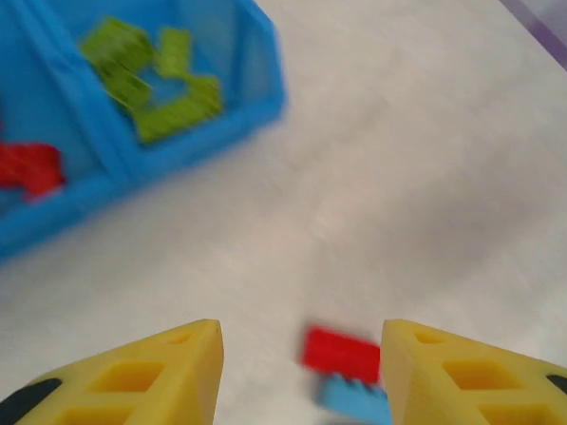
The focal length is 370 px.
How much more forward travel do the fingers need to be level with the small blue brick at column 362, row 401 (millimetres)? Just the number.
112
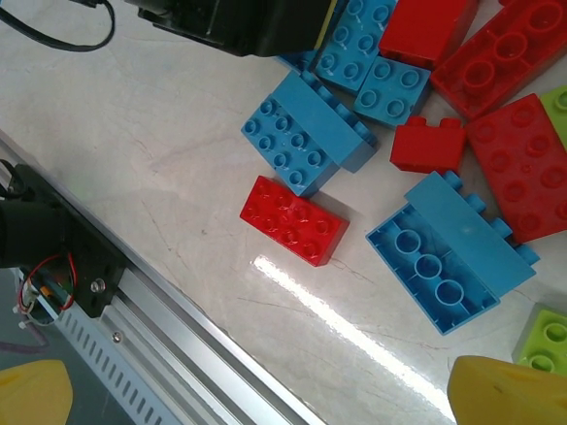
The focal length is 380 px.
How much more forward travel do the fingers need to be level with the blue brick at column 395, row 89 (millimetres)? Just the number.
151
